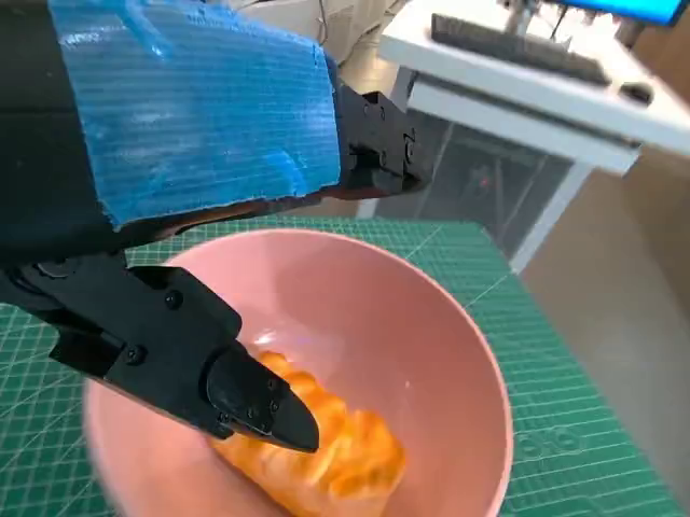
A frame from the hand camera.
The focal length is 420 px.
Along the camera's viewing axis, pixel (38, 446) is 232 millimeters out.
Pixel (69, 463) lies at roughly 229 millimeters from the camera.
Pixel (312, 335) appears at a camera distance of 299 millimeters.
